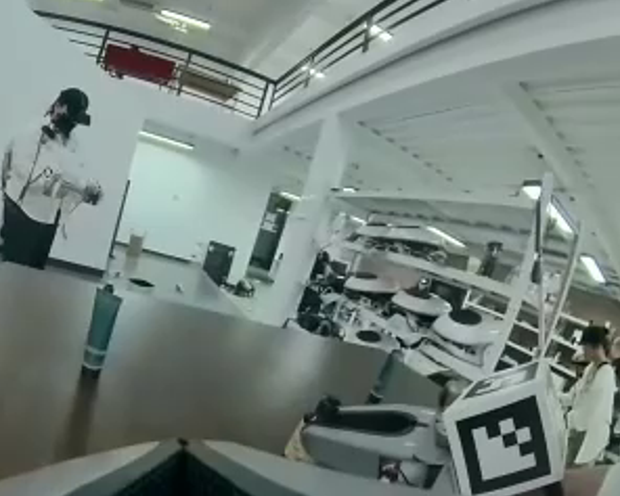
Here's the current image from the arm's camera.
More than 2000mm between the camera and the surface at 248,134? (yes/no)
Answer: yes
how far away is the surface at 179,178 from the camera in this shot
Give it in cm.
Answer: 558.4cm
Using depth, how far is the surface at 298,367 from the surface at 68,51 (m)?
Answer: 3.956m
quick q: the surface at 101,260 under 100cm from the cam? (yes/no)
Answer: no
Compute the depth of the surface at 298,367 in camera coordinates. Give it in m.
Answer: 0.630m
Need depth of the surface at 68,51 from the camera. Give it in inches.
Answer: 99.7in
